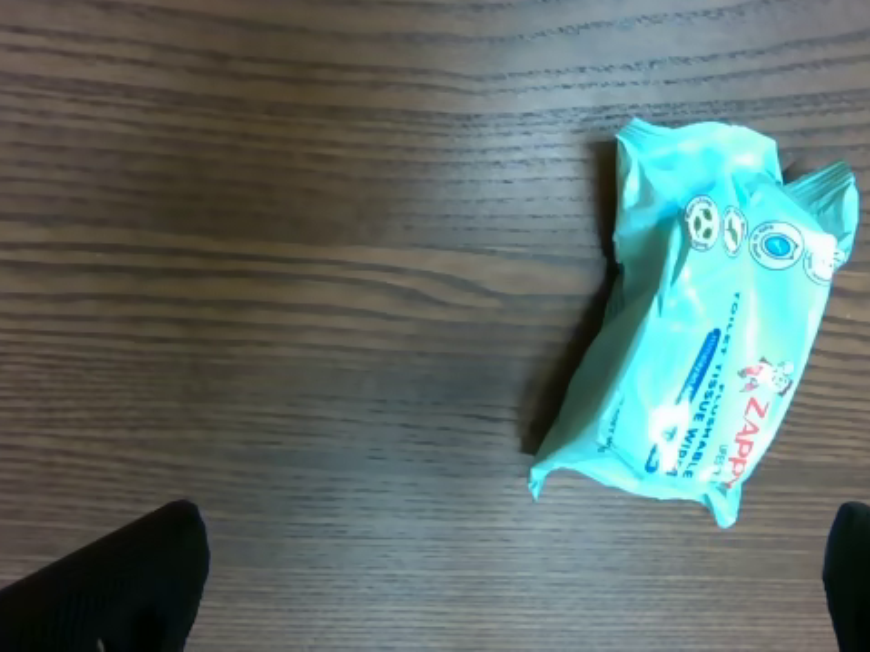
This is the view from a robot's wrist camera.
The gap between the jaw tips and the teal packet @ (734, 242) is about 0.10 m.
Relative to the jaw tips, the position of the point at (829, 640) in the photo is lower.
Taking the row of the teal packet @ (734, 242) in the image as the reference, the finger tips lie below it.
